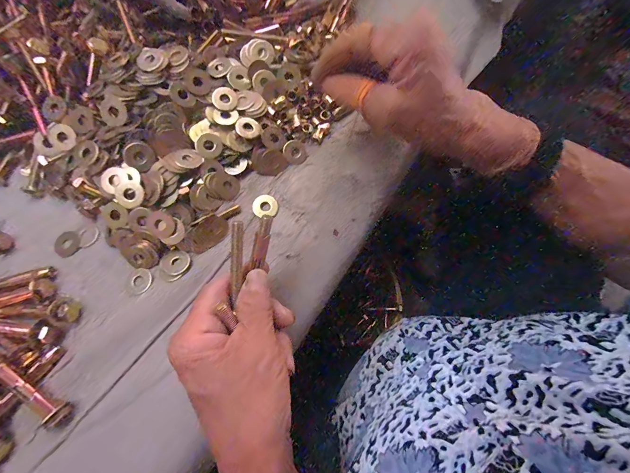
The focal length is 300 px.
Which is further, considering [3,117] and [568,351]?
[3,117]

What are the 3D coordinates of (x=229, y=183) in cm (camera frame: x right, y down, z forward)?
(-7.2, -4.5, 25.8)

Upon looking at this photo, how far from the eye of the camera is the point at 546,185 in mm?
269

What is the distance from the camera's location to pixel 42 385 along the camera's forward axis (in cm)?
20.5

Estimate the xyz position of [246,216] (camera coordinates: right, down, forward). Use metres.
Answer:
(-0.058, -0.016, 0.256)

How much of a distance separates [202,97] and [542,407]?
0.326m

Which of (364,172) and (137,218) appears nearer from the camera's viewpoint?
(137,218)

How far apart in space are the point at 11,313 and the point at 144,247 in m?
0.100

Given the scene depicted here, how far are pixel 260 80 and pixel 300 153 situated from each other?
0.072 m

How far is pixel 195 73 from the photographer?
0.254 meters

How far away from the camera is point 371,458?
0.216 metres

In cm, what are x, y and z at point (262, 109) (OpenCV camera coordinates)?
(-4.6, -11.0, 26.4)

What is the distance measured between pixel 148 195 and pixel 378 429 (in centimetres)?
25.0

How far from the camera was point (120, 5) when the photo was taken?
0.260 meters

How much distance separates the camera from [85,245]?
24.9 centimetres

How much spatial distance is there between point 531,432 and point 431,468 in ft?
0.214

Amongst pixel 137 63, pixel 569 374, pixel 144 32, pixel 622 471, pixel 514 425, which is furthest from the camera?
pixel 144 32

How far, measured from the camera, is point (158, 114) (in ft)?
0.791

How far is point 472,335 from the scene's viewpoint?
0.287m

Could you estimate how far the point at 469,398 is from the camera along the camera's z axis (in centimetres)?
21.3

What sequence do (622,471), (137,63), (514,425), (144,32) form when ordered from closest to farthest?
1. (622,471)
2. (514,425)
3. (137,63)
4. (144,32)

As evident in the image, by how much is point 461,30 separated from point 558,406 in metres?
0.341

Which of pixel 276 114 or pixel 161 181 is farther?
pixel 276 114
